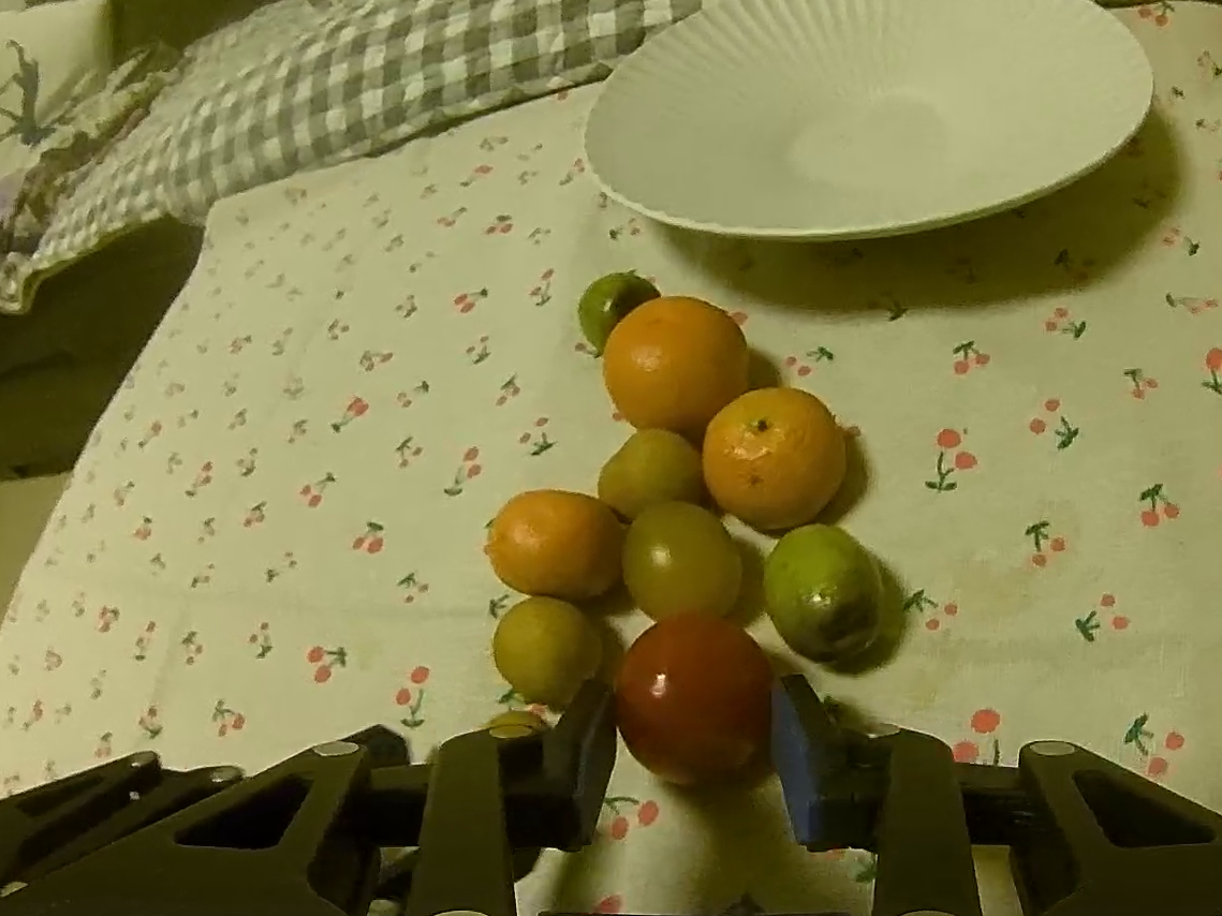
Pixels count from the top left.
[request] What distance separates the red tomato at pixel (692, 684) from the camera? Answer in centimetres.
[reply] 15.7
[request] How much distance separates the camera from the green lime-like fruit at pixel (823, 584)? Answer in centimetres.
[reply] 16.9
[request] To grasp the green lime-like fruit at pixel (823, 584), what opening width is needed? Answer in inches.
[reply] 1.0
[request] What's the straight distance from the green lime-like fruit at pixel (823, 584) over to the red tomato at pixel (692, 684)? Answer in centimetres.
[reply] 3.6
